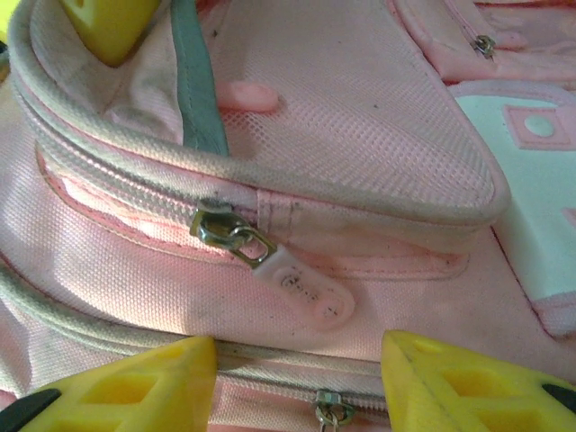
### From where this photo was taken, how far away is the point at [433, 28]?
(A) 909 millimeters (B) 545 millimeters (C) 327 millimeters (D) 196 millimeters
(D) 196 millimeters

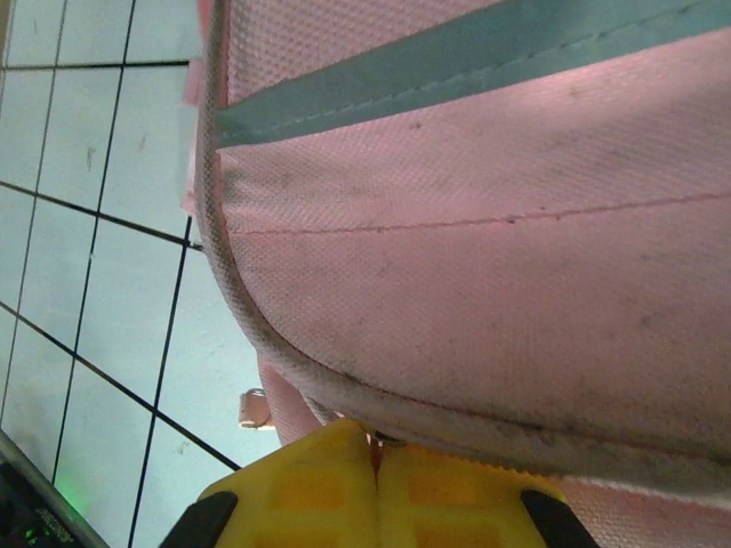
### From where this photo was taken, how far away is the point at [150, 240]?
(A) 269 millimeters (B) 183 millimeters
(A) 269 millimeters

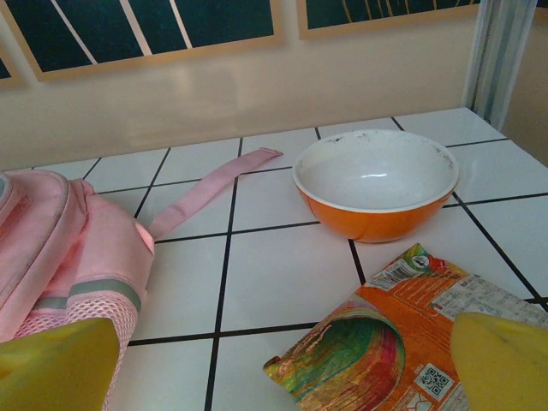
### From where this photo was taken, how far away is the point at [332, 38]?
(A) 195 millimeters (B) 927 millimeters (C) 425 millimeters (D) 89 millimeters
(C) 425 millimeters

